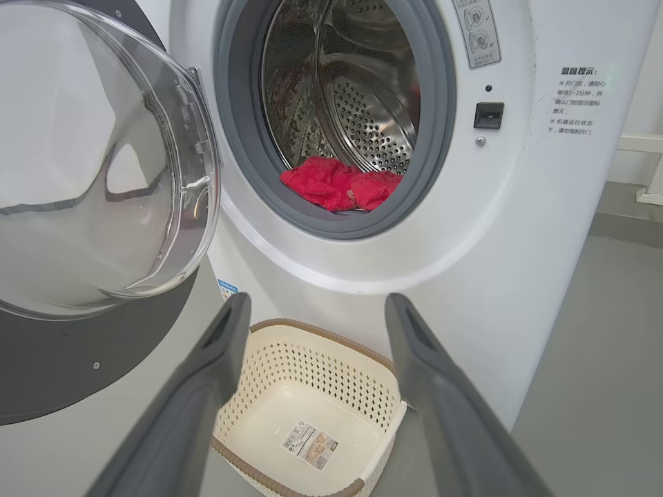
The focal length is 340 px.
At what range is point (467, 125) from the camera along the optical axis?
12.87 inches

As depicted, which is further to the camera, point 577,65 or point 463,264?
point 463,264

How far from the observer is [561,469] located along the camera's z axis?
472 millimetres

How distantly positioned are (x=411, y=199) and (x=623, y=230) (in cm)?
91.0

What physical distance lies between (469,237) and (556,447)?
393 mm

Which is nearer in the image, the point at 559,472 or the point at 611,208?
the point at 559,472

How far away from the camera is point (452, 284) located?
0.387 meters

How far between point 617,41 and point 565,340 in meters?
0.615

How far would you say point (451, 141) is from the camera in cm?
34.2

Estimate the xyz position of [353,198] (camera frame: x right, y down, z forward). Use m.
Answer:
(0.031, -0.076, 0.534)

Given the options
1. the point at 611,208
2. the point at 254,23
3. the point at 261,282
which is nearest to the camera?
the point at 254,23

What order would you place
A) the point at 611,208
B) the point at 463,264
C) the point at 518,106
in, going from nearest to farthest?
the point at 518,106 < the point at 463,264 < the point at 611,208

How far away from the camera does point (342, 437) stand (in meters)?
0.531

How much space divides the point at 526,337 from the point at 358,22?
62.8cm

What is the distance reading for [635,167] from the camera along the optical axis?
3.487 ft

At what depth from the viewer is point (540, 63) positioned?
262mm

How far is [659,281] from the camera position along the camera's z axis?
812 millimetres

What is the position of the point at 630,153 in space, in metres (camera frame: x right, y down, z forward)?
(0.874, -0.278, 1.051)

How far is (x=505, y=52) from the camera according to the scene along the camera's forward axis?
0.285 meters

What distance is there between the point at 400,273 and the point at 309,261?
15.6 centimetres

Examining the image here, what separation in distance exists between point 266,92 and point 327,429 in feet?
1.828

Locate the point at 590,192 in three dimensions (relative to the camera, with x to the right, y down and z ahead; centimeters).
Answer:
(20.2, -4.3, 27.9)

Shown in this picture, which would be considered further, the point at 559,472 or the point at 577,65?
the point at 559,472
